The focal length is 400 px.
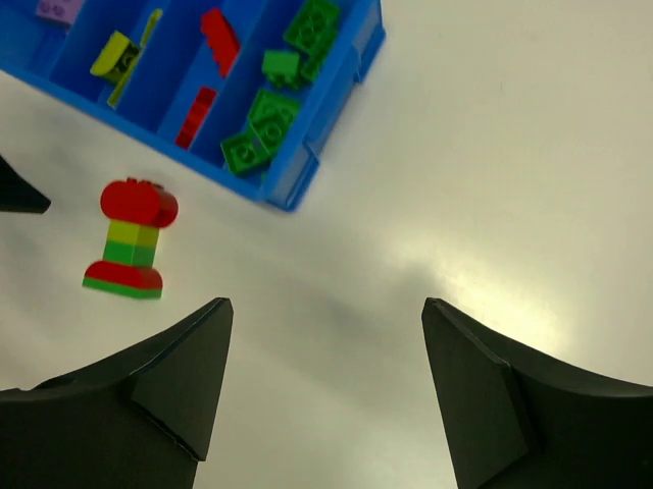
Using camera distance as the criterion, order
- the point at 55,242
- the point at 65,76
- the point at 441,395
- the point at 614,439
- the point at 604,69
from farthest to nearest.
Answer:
the point at 55,242 > the point at 65,76 > the point at 604,69 > the point at 441,395 > the point at 614,439

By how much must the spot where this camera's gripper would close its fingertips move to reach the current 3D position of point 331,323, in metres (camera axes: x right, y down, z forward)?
(0.000, 0.043, 0.204)

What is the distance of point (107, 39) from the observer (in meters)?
0.389

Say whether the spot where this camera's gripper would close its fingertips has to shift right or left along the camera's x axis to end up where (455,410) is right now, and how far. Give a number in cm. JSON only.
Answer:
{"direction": "right", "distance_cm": 3.7}

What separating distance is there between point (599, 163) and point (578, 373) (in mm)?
309

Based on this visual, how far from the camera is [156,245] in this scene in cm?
39.2

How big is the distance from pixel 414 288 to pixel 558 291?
0.114m

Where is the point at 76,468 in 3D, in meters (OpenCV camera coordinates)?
(-0.039, 0.033, 0.060)

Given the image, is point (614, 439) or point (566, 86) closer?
point (614, 439)

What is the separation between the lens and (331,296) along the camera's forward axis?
355mm

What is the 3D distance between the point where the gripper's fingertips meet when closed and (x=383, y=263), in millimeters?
205

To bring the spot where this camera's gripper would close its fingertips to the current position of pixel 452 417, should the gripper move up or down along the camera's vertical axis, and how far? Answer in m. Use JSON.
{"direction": "down", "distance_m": 0.027}

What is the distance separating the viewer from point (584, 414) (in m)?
0.056

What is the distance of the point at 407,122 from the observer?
35.4 centimetres

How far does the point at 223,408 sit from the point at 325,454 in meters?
0.101

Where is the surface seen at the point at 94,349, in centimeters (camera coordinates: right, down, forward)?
(-23.9, 10.0, 39.7)

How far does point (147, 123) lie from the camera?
1.246 ft

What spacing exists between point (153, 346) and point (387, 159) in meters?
0.292

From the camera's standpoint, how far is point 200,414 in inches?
4.44

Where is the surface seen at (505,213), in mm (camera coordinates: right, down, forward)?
(143, -30, 333)

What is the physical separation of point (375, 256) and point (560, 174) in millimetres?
166

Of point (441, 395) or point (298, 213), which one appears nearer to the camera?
point (441, 395)

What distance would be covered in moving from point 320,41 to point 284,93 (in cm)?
5.6

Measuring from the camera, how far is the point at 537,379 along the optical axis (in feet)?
0.243

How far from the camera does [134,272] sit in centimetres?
36.2

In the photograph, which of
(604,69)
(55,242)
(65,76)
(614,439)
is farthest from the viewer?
(55,242)

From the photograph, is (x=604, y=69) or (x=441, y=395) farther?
(x=604, y=69)
